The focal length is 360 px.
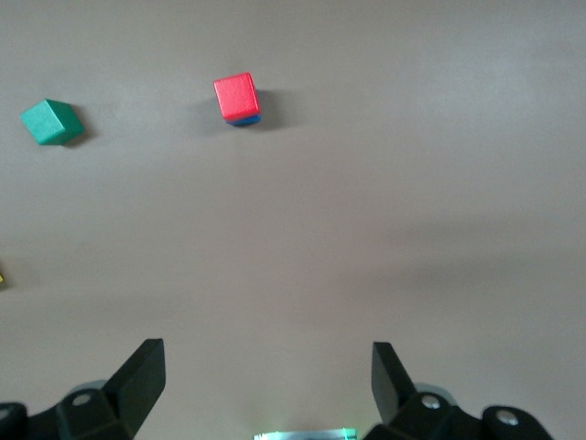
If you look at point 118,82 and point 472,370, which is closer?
point 118,82

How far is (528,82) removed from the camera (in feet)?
1.80

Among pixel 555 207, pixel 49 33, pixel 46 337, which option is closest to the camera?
pixel 49 33

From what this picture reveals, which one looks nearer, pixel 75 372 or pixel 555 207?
pixel 555 207

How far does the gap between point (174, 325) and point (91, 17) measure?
50.9 centimetres

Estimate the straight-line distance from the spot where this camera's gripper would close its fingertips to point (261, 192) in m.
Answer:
0.43

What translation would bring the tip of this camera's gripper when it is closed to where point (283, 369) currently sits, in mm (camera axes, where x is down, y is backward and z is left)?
(210, -479, 11)

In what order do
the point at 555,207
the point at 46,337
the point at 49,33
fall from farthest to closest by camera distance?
the point at 46,337 > the point at 555,207 > the point at 49,33

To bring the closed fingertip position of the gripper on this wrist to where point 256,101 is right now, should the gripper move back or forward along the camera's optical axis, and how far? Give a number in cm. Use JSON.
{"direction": "forward", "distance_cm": 30.3}

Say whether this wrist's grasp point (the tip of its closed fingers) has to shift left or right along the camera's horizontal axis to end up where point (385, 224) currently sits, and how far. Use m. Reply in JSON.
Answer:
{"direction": "right", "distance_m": 0.160}

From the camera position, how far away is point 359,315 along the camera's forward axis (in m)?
0.62

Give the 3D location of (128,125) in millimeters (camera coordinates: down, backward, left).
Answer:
(-153, -558, 264)

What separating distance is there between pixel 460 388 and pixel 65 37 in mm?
889

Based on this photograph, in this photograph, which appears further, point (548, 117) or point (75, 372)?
point (75, 372)

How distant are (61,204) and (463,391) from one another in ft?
2.57

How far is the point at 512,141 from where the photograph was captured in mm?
566

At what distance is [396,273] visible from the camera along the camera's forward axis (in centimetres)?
60.8

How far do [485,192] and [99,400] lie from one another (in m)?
0.61

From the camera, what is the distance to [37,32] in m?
0.53

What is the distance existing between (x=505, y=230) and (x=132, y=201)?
0.63 metres

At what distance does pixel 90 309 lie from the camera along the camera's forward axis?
24.36 inches

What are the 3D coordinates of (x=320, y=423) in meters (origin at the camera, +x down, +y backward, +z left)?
(0.383, -0.667, -0.047)

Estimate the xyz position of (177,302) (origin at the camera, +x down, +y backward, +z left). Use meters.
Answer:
(0.142, -0.617, 0.206)

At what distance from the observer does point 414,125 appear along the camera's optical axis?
56.0cm

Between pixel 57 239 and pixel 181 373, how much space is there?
319 mm

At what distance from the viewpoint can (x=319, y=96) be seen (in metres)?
0.55

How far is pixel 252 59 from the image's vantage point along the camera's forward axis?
1.773ft
